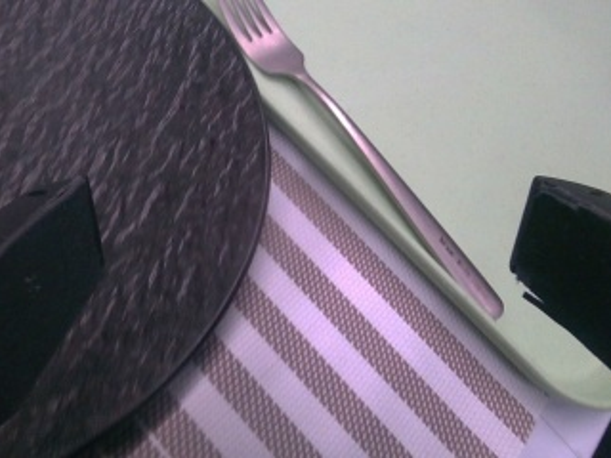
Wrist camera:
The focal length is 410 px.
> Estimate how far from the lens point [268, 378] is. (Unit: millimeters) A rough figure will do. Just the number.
137
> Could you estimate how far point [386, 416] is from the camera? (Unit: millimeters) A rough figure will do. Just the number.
144
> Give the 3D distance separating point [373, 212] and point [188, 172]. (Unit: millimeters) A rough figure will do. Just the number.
73
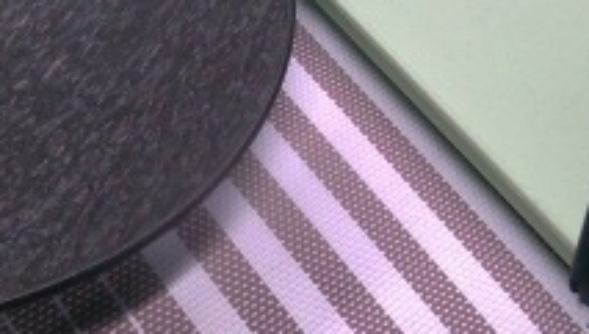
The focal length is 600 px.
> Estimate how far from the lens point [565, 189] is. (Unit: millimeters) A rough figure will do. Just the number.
197
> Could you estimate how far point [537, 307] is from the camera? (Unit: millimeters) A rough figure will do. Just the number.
176
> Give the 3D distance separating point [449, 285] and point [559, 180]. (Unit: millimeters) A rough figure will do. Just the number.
55
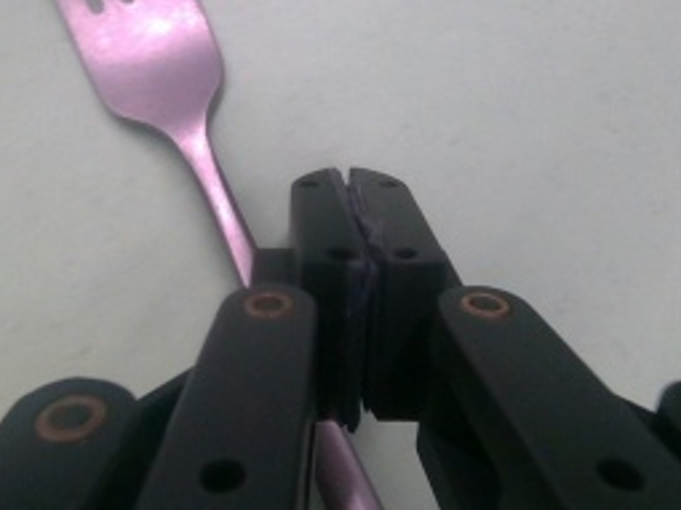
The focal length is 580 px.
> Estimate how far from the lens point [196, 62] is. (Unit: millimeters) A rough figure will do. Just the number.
110
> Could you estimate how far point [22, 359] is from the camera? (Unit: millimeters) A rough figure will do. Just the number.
99
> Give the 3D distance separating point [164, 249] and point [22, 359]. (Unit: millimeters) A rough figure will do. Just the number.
32
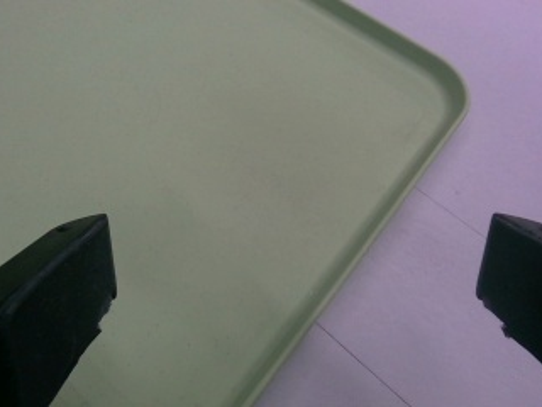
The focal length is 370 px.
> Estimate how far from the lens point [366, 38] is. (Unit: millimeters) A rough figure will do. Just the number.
235
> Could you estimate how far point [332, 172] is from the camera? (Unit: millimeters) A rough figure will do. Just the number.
195
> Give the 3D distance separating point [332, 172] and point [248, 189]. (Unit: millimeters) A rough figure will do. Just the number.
46
